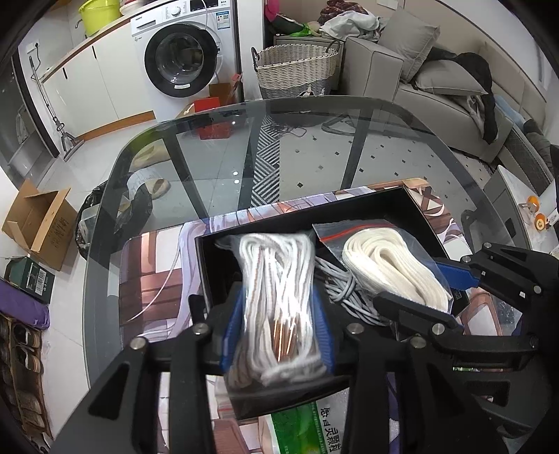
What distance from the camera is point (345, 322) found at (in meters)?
0.083

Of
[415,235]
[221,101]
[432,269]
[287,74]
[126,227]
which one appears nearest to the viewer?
[432,269]

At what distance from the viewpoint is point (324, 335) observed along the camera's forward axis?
81 millimetres

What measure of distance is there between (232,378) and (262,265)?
0.066 m

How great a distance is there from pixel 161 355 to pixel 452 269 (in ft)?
0.540

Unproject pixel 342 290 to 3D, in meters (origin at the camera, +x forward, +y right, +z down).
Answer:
(0.156, 0.049, 0.045)

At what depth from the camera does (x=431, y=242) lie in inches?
5.58

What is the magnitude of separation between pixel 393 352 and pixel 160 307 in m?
0.199

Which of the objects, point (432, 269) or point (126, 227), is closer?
point (432, 269)

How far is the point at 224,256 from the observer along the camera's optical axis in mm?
145

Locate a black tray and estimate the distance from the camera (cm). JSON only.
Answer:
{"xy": [412, 206], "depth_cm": 15.6}

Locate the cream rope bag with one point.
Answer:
[391,269]

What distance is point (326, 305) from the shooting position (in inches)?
3.78

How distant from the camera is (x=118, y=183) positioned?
29.9 centimetres

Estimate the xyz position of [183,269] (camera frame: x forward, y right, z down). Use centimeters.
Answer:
(20.0, -9.5, 3.8)

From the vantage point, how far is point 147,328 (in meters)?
0.167

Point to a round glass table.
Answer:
[314,140]

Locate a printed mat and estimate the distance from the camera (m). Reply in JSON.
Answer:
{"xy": [154, 265], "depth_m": 0.201}

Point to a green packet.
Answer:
(314,426)

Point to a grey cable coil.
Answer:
(344,290)

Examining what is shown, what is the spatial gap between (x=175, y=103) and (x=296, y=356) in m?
1.424

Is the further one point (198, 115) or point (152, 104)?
point (152, 104)

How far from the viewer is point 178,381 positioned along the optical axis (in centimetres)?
4.8
